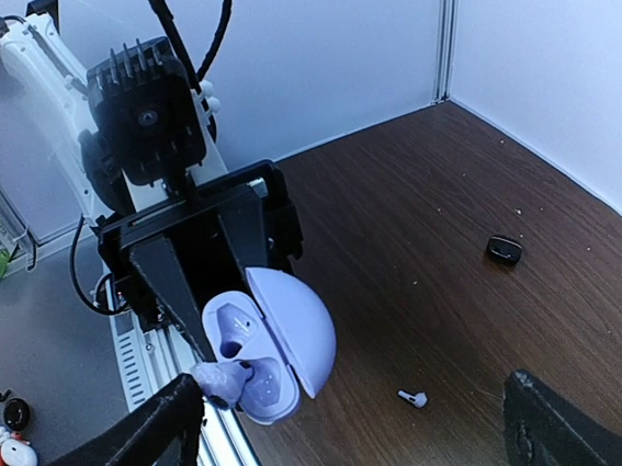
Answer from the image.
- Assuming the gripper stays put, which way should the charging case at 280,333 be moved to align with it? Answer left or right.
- right
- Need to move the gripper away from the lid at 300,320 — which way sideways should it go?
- right
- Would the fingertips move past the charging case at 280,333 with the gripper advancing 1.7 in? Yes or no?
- yes
